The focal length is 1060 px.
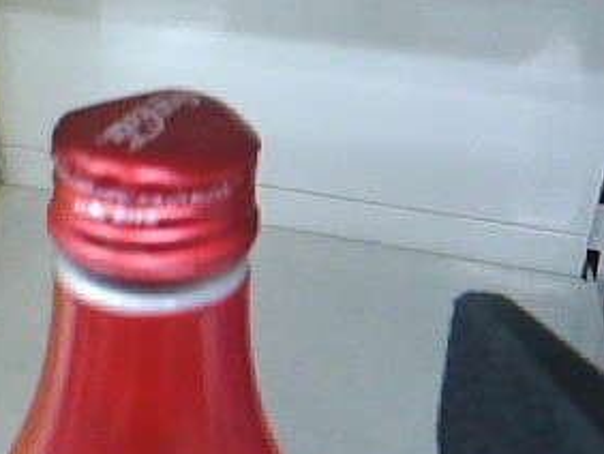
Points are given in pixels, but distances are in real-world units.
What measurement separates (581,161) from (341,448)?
0.523ft

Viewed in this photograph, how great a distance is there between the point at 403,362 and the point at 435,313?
1.44 inches

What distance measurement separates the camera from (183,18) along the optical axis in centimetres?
44.1

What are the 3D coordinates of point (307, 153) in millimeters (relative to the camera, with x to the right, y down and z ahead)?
(2, -32, 460)

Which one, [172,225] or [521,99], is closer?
[172,225]

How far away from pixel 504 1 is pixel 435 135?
2.51 inches

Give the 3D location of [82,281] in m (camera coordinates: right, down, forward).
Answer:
(-0.029, 0.007, 0.139)

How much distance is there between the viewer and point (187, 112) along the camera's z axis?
14.1 cm

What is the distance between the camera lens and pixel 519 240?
46.2 centimetres

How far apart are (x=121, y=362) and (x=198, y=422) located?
0.59 inches

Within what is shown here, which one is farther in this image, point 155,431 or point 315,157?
point 315,157

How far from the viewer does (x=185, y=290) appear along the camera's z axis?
13.8cm

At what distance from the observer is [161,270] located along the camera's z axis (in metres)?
0.136

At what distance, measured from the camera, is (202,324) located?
0.143 m

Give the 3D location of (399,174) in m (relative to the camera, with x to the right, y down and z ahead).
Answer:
(0.041, -0.023, 0.457)

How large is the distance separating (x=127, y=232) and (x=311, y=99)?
0.321m

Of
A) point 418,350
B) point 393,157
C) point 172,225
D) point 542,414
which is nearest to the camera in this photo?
point 542,414

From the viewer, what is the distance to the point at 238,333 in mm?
151

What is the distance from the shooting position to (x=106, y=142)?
0.437ft

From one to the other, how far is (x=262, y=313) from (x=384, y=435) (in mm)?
76

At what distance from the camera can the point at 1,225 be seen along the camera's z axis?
465 millimetres

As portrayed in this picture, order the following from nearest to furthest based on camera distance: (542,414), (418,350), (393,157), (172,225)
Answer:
(542,414), (172,225), (418,350), (393,157)
